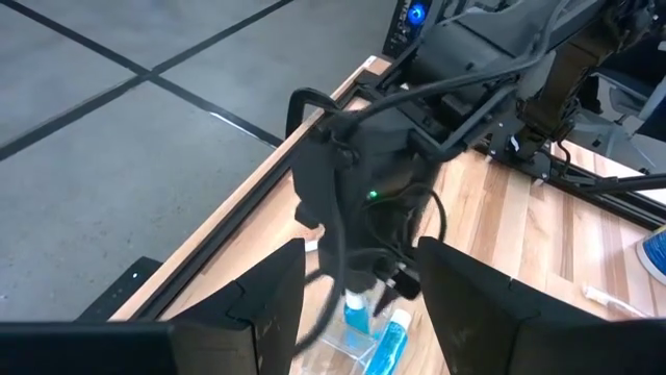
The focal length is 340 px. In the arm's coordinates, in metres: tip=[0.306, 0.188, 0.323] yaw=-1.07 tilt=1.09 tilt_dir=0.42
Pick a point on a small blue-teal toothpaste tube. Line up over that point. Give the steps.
Small blue-teal toothpaste tube: pixel (387, 355)
Where the gripper would land: below the image
Gap right in the image ≈ 0.100 m
Gap up in the image ≈ 0.063 m
Image right, in the arm's axes = (cos(yaw), sin(yaw)) = (cos(-1.07), sin(-1.07)) = (0.480, -0.877)
Image up, in the arm's axes = (-sin(yaw), cos(yaw)) = (0.877, 0.480)
Move = gap right × image right + gap up × image up = 0.100 × (0.480, -0.877) + 0.063 × (0.877, 0.480) = (0.103, -0.057) m
New position = tip + move = (0.306, 0.188) + (0.103, -0.057) = (0.409, 0.131) m
Length of the move = √(0.103² + (-0.057)²) = 0.118 m
Lined up already (within 0.02 m)? 0.118 ≥ 0.02, so no
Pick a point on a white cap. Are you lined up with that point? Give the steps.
White cap: pixel (401, 317)
Where the gripper would land: below the image
Gap right in the image ≈ 0.124 m
Gap up in the image ≈ 0.109 m
Image right, in the arm's axes = (cos(yaw), sin(yaw)) = (cos(-1.07), sin(-1.07)) = (0.480, -0.877)
Image up, in the arm's axes = (-sin(yaw), cos(yaw)) = (0.877, 0.480)
Move = gap right × image right + gap up × image up = 0.124 × (0.480, -0.877) + 0.109 × (0.877, 0.480) = (0.155, -0.056) m
New position = tip + move = (0.306, 0.188) + (0.155, -0.056) = (0.461, 0.132) m
Length of the move = √(0.155² + (-0.056)²) = 0.165 m
Lined up (within 0.02 m)? 0.165 ≥ 0.02, so no
